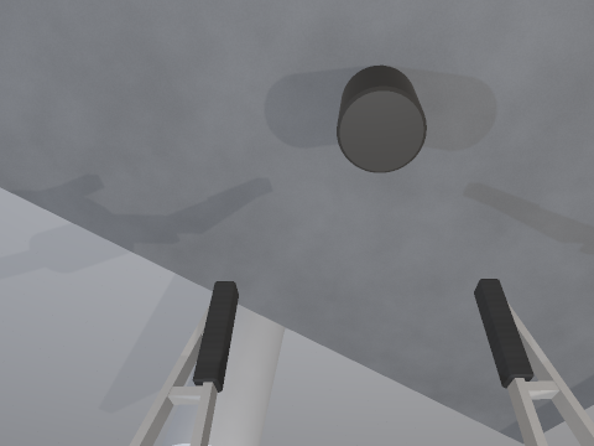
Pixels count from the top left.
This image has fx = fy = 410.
Looking through the camera, the cylinder at pixel [380, 120] is about 16 centimetres away.
Of the surface at [38, 384] and the surface at [68, 320], the camera is farther from the surface at [38, 384].
The straight-line distance between the cylinder at pixel [380, 120] and the surface at [55, 357] is 153 centimetres.
In this image, the surface at [53, 326] is behind the surface at [328, 332] by roughly 101 centimetres.
